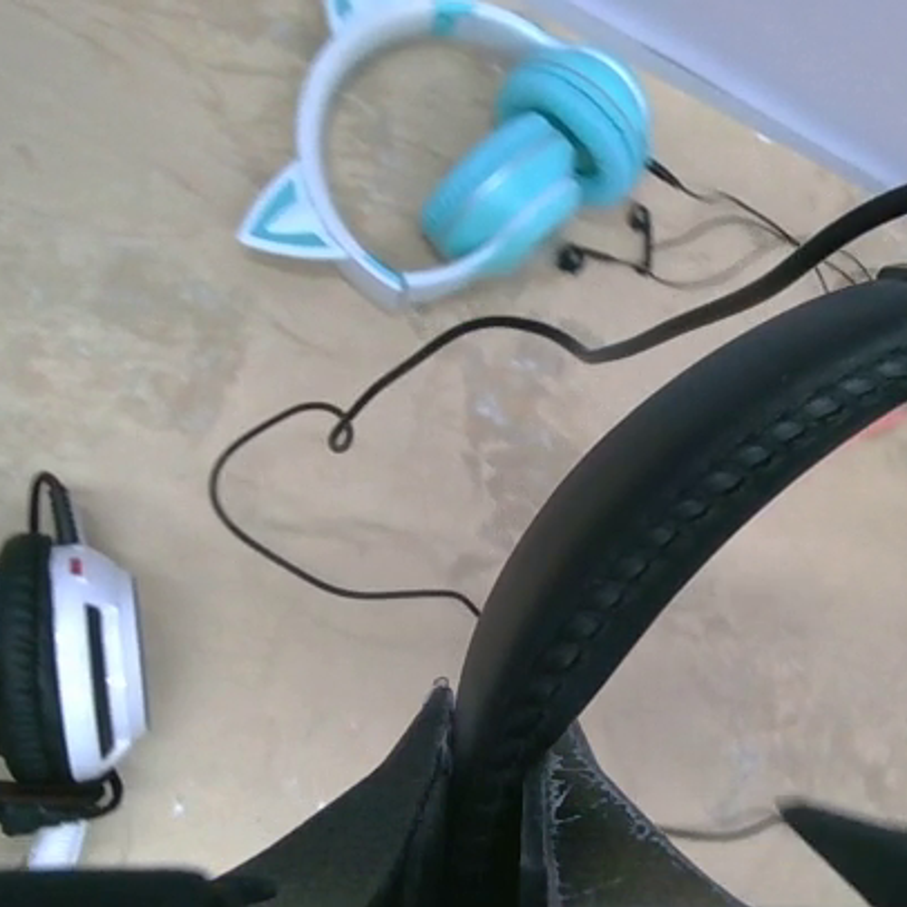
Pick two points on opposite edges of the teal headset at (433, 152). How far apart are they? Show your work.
Real span ≈ 14.8 cm
Endpoints: (300, 101), (579, 209)
Span in pixels = √((579 − 300)² + (209 − 101)²) = 299 px
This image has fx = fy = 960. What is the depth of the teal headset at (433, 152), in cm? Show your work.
Depth = focal length × real span ÷ span in pixels = 960 × 14.8 ÷ 299 = 47.5 cm
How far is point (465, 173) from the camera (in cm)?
47.7
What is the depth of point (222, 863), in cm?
47.7
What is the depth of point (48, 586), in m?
0.359
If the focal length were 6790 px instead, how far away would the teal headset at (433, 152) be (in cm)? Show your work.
Depth = focal length × real span ÷ span in pixels = 6790 × 14.8 ÷ 299 = 336.1 cm
